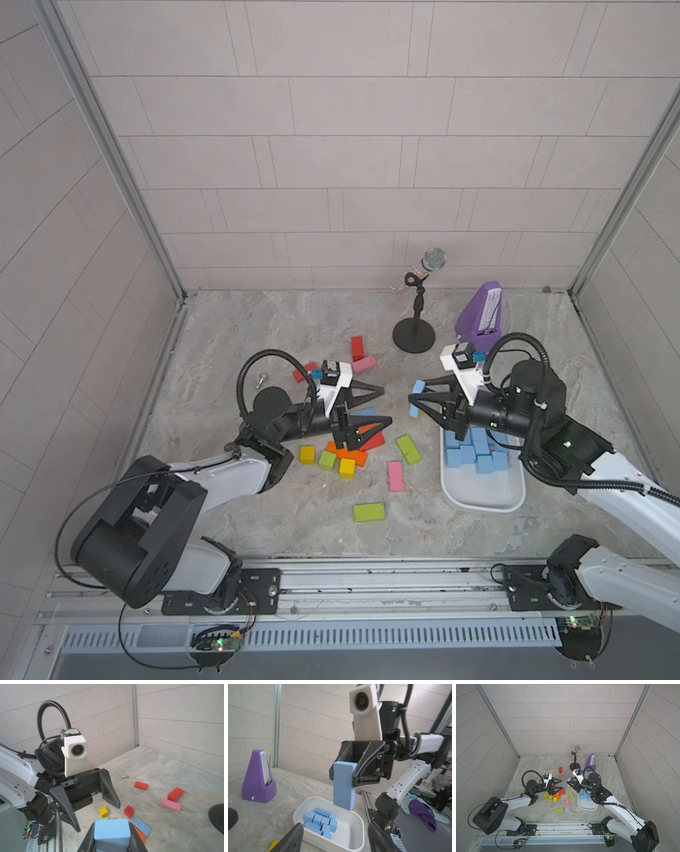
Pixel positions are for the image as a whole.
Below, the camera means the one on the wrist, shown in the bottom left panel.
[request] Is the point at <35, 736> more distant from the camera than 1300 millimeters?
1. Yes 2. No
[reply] 2.
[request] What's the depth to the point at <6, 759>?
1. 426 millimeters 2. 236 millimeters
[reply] 2.
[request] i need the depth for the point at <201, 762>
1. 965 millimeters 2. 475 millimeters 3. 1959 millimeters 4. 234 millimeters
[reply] 2.
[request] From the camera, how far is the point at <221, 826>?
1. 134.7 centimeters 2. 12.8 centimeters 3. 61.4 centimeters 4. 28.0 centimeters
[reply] 4.
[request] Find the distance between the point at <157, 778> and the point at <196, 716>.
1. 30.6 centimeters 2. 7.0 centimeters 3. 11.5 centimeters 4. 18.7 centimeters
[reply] 1.
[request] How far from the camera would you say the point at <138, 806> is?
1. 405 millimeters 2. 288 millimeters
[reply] 1.
